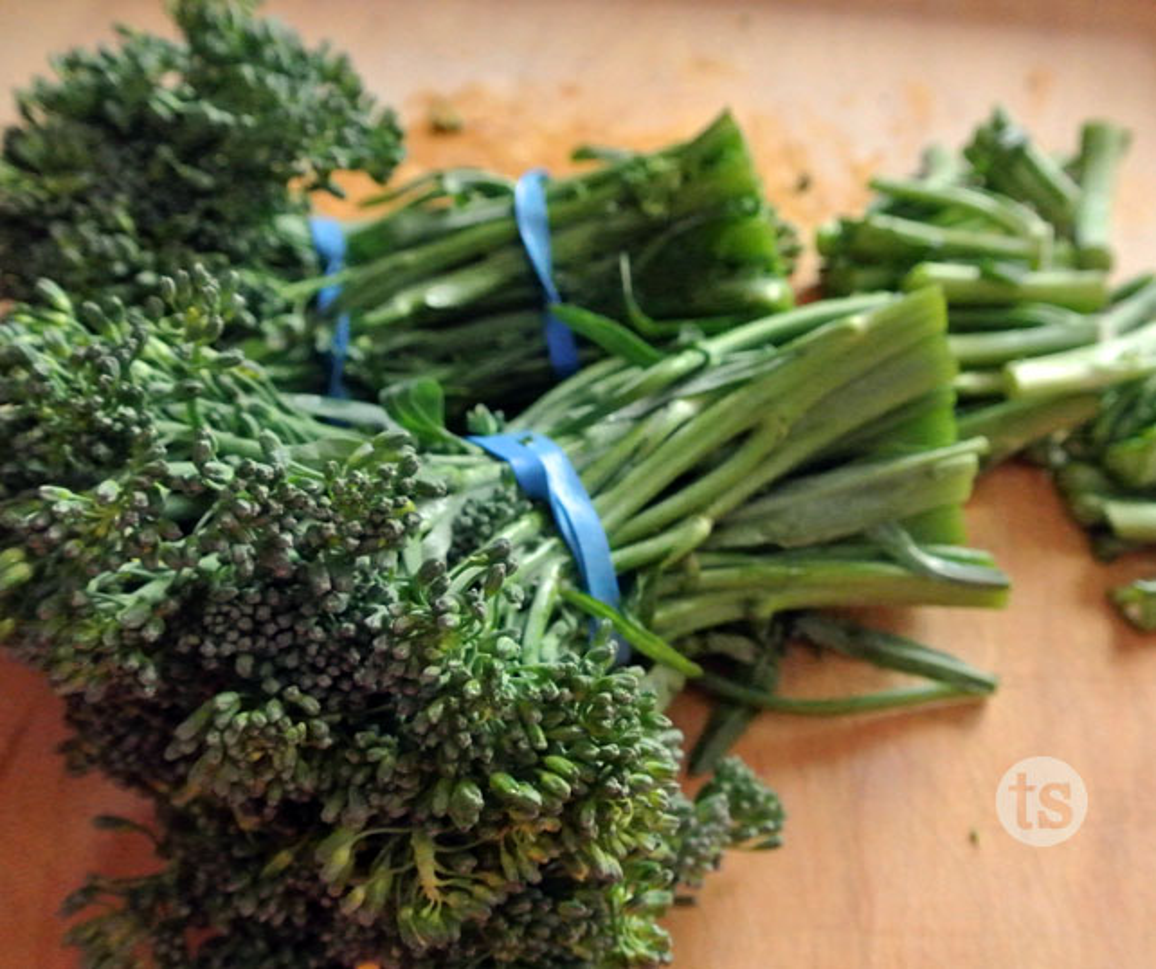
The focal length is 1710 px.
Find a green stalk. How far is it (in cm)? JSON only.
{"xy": [798, 589], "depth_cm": 35.5}
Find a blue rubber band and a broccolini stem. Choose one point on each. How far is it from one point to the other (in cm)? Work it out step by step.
Blue rubber band: pixel (564, 508), depth ≈ 32.9 cm
Broccolini stem: pixel (829, 703), depth ≈ 36.0 cm
Gap across the image ≈ 6.9 cm
Depth gap = 36.0 − 32.9 = 3.1 cm
Total distance = √(gap across the image² + depth gap²) = √(6.9² + 3.1²) = 7.6 cm
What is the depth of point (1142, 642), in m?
0.377
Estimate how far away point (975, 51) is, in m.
0.496
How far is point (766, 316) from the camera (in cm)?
38.1
